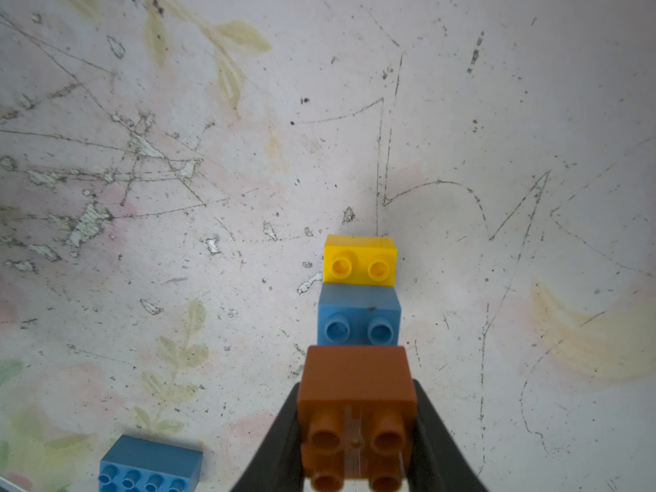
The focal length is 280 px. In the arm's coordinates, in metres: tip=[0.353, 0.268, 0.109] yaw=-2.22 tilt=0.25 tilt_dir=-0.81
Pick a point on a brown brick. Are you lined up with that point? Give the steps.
Brown brick: at (355, 375)
Going straight down, the gripper lands at: (353, 399)
Error right in the picture ≈ 0.000 m
Error up in the picture ≈ 0.018 m
Picture right, in the arm's axes = (cos(yaw), sin(yaw)) = (cos(-2.22), sin(-2.22)) = (-0.605, -0.797)
Picture up, in the arm's axes = (-sin(yaw), cos(yaw)) = (0.797, -0.605)
Move = error right × picture right + error up × picture up = 0.000 × (-0.605, -0.797) + 0.018 × (0.797, -0.605) = (0.014, -0.011) m
Goal = tip + move = (0.353, 0.268) + (0.014, -0.011) = (0.367, 0.257) m
Distance to move = √(0.014² + (-0.011)²) = 0.018 m
Lined up (within 0.02 m)? 0.018 < 0.02, so yes
